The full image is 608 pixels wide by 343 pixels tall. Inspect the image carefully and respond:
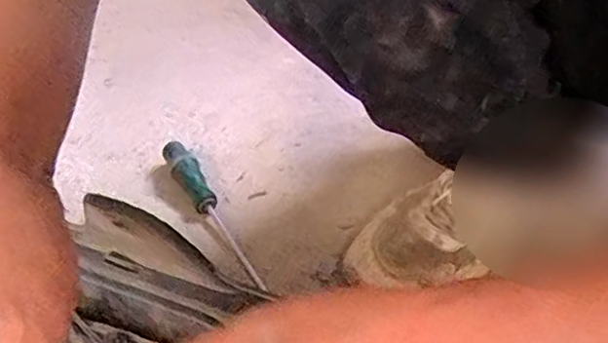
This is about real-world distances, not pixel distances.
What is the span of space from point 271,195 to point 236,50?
0.320 metres

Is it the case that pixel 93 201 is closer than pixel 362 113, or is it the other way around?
pixel 93 201

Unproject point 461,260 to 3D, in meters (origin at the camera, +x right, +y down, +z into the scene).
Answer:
(0.134, 0.076, 0.484)

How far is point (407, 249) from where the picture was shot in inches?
19.04

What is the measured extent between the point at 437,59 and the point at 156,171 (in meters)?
0.411

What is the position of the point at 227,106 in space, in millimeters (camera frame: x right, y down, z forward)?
(-98, -83, 727)

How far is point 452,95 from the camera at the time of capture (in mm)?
320

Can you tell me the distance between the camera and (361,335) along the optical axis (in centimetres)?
20.6

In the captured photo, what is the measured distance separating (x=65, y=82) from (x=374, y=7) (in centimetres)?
15.4

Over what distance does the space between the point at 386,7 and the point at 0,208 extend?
188mm

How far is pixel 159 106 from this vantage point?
0.722 meters

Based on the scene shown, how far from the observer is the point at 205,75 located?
2.573ft

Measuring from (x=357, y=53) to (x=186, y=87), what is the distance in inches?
19.50

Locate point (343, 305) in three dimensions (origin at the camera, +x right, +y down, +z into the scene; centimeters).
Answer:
(1.5, 5.2, 22.1)

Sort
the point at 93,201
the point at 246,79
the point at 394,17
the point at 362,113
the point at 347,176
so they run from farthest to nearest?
the point at 246,79 → the point at 362,113 → the point at 347,176 → the point at 93,201 → the point at 394,17

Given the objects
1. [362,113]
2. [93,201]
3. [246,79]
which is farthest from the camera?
[246,79]

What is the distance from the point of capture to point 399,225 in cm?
50.3

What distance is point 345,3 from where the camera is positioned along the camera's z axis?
274 millimetres

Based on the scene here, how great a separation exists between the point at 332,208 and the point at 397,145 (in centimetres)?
12.0

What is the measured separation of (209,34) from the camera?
85.6 centimetres

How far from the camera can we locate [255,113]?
713 millimetres

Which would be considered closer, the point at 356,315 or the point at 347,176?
the point at 356,315

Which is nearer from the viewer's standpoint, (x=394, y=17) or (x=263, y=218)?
(x=394, y=17)
